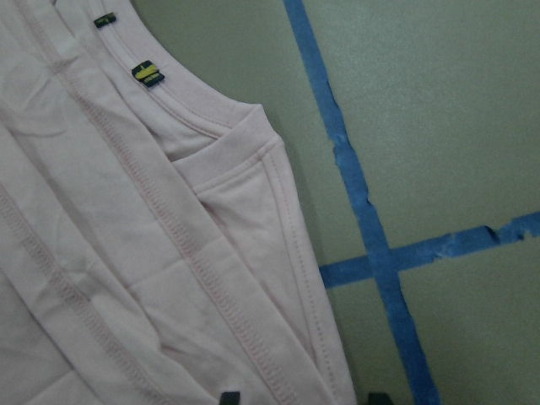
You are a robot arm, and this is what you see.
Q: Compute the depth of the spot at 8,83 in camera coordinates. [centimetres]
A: 21.4 cm.
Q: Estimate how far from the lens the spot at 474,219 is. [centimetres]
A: 16.1 cm.
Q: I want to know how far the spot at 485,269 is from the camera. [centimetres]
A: 15.5 cm.
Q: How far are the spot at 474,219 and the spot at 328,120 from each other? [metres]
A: 0.077 m.
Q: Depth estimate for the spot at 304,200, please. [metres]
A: 0.173 m.
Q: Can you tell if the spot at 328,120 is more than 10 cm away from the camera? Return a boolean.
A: True
